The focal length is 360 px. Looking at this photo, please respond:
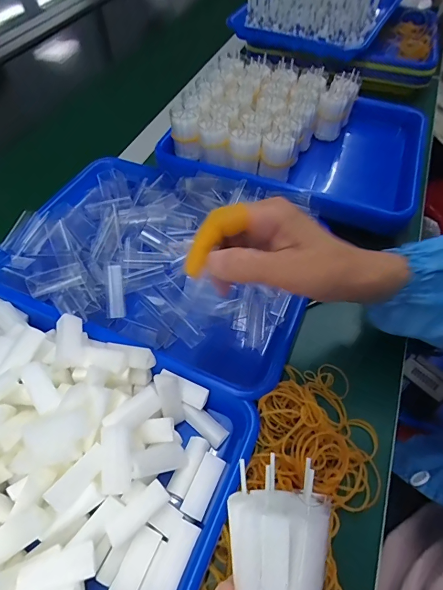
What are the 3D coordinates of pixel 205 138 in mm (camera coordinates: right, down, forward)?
(-20, -195, 451)

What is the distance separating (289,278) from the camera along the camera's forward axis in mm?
231

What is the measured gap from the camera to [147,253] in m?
0.403

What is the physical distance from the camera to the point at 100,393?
0.908ft

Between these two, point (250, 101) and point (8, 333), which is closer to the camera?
point (8, 333)

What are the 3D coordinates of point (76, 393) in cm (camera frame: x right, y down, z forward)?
(-10.9, 7.4, 27.3)

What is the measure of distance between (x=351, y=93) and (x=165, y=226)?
33.8 cm

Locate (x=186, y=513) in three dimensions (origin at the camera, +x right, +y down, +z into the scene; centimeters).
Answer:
(-2.6, 16.2, 26.8)

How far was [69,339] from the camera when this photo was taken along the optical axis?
1.009 ft

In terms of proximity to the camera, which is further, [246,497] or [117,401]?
[117,401]

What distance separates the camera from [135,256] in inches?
15.81

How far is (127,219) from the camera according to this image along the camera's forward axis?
0.426 metres

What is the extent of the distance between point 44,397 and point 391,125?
0.598 metres

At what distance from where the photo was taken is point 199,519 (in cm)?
26.8

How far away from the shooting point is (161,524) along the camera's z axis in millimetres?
261

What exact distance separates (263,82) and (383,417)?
0.473 m

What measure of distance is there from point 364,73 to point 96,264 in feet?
1.960

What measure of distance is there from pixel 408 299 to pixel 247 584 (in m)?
0.212

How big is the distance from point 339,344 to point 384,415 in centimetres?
8.2

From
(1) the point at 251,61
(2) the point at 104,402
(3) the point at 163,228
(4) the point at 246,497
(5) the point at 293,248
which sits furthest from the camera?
(1) the point at 251,61

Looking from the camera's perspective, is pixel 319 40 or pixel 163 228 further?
pixel 319 40

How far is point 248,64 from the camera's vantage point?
0.548m

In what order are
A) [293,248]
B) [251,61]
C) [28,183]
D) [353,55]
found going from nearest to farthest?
1. [293,248]
2. [251,61]
3. [353,55]
4. [28,183]
